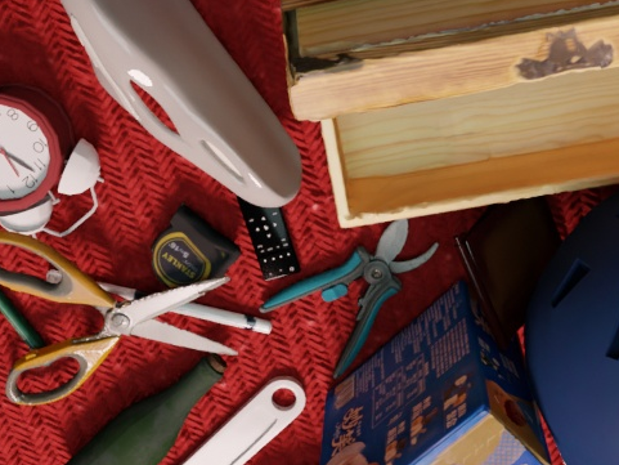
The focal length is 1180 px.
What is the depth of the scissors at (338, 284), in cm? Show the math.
Opposite edges: (261, 309), (437, 244)
Actual span across the line of sight ≈ 14.9 cm
Span in the image = √((437 - 261)² + (309 - 244)²) = 188 px
Distance = focal length × actual span / span in the image = 1180 × 14.9 / 188 = 93.5 cm
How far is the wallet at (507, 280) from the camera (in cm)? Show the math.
Opposite edges: (484, 211), (523, 324)
Actual span across the line of sight ≈ 8.8 cm
Span in the image = √((523 - 484)² + (324 - 211)²) = 120 px
Distance = focal length × actual span / span in the image = 1180 × 8.8 / 120 = 86.5 cm
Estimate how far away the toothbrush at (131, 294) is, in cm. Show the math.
Opposite edges: (46, 276), (272, 328)
Actual span across the line of sight ≈ 18.7 cm
Span in the image = √((272 - 46)² + (328 - 276)²) = 232 px
Distance = focal length × actual span / span in the image = 1180 × 18.7 / 232 = 95.1 cm
